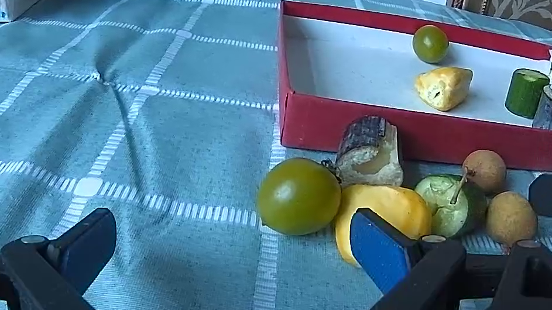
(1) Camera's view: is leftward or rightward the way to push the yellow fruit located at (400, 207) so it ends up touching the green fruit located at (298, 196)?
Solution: leftward
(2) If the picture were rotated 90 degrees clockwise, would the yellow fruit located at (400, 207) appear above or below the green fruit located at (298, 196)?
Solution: below
